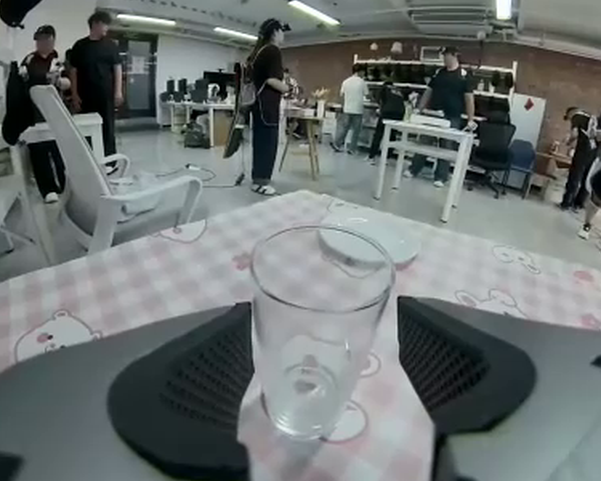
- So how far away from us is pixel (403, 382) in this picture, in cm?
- The distance from the camera to pixel (403, 382) is 17.7 cm.
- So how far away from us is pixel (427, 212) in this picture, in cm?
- The distance from the camera to pixel (427, 212) is 209.9 cm.
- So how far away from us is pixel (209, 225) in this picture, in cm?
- The distance from the camera to pixel (209, 225) is 35.7 cm.
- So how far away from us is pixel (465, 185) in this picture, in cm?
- The distance from the camera to pixel (465, 185) is 292.7 cm.
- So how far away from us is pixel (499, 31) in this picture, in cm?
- The distance from the camera to pixel (499, 31) is 213.8 cm.
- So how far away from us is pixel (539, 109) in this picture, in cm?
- The distance from the camera to pixel (539, 109) is 222.8 cm.
